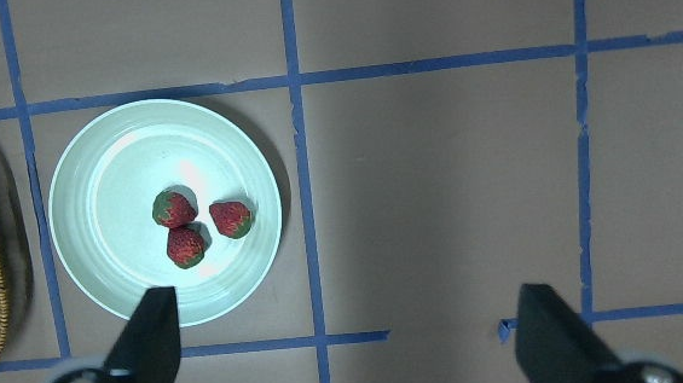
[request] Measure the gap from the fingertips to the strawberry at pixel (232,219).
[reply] 12.5 inches
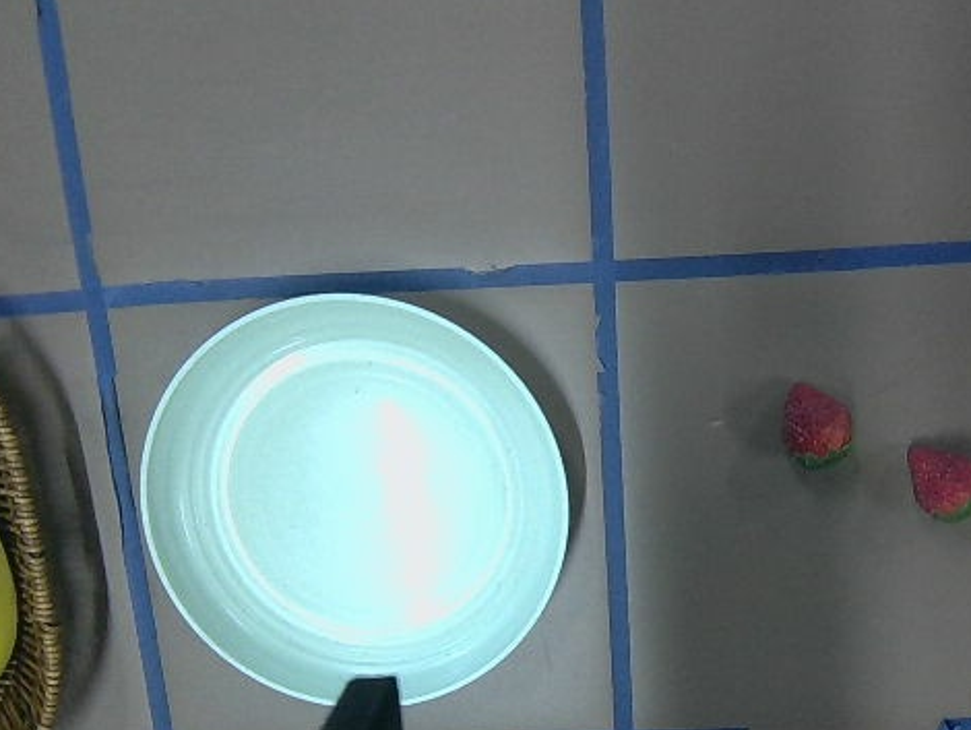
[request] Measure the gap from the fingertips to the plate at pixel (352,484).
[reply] 13.1 inches
